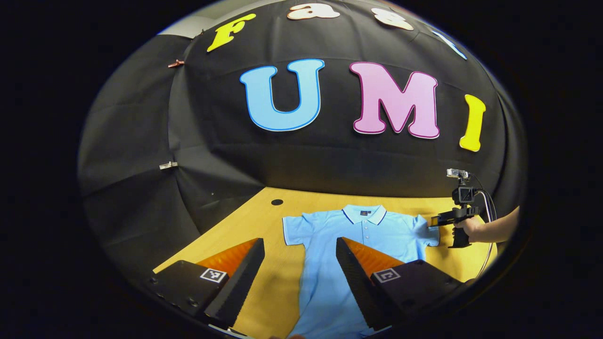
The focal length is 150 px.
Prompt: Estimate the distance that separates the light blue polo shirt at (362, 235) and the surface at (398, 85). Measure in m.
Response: 0.587

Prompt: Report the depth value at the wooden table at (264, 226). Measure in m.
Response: 0.493

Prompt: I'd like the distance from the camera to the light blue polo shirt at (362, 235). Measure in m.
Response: 0.411

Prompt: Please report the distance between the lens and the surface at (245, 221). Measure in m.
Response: 0.514

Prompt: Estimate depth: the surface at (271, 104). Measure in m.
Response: 0.508

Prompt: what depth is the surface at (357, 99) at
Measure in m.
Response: 0.429

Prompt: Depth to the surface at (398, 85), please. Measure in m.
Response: 0.354

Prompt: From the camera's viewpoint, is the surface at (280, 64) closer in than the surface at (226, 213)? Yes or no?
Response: Yes.

